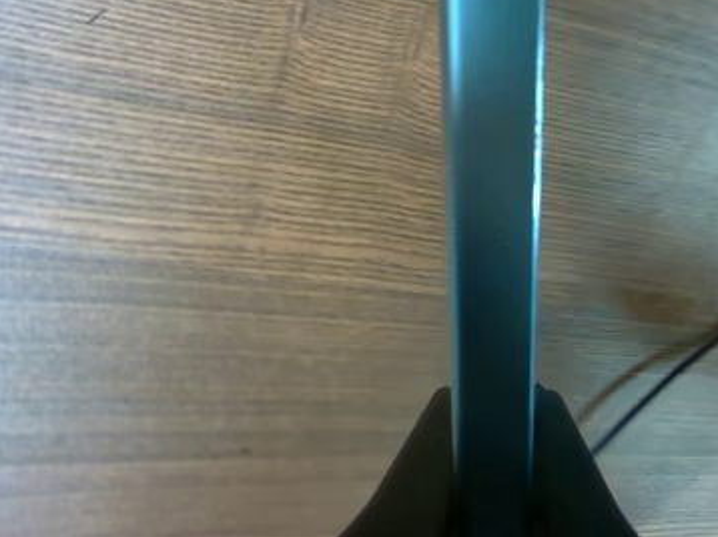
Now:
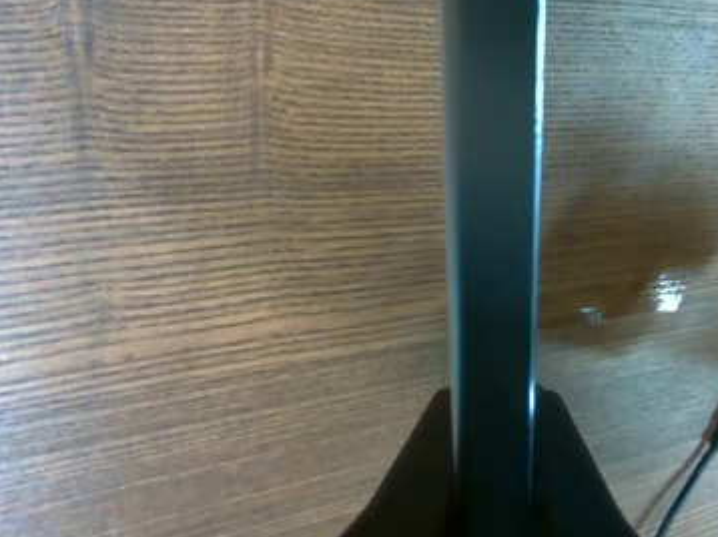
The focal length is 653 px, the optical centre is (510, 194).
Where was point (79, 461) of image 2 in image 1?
[206, 322]
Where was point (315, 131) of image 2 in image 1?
[436, 110]
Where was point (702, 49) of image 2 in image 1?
out of view
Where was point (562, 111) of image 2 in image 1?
[619, 136]
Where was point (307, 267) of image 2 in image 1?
[404, 213]
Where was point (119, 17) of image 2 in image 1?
[328, 1]
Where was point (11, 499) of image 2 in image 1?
[153, 337]
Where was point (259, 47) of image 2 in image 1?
[413, 41]
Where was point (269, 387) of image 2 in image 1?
[352, 302]
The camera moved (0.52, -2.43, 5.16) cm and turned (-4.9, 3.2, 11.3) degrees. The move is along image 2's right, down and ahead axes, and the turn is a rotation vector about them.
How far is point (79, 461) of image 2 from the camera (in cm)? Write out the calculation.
Match in image 1: (206, 322)
Lens distortion: small
With the camera's turn undone = (206, 322) rotated by (4.9, -3.2, -11.3) degrees = (192, 329)
Shift in y = 329 - 461 = -132 px
Pixels from centre = 329 - 194 = 135 px
Depth = (focal length * move down - pixels from centre * move ahead) / shift = (653 * (-2.43) - 135 * 5.16) / (-132) = (-1586.79 - 696.6) / (-132) = -2283.39 / (-132) = 17.3 cm
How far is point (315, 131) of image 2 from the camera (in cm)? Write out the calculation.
Match in image 1: (436, 110)
Lens distortion: small
With the camera's turn undone = (436, 110) rotated by (4.9, -3.2, -11.3) degrees = (377, 72)
Shift in x = 377 - 315 = 62 px
Pixels from centre = 377 - 510 = -133 px
Depth = (focal length * move right - pixels from centre * move ahead) / shift = (653 * 0.52 - (-133) * 5.16) / 62 = (339.56 - (-686.28)) / 62 = 1025.84 / 62 = 16.5 cm
